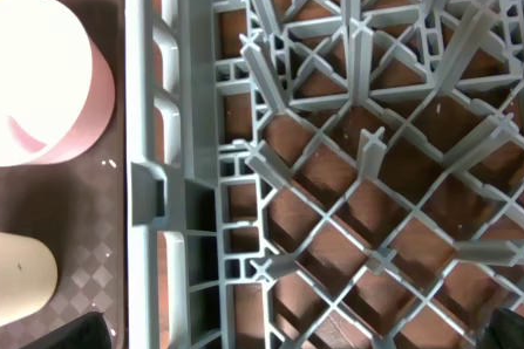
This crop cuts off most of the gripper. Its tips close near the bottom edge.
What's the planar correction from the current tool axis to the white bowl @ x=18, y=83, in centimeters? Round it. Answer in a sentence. Centering the claw on the white bowl @ x=18, y=83 means moving it 21 cm left and 3 cm up.
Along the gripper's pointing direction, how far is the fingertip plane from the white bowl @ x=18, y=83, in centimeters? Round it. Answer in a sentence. The along-axis distance from the fingertips to the white bowl @ x=18, y=83 works out to 24 cm.
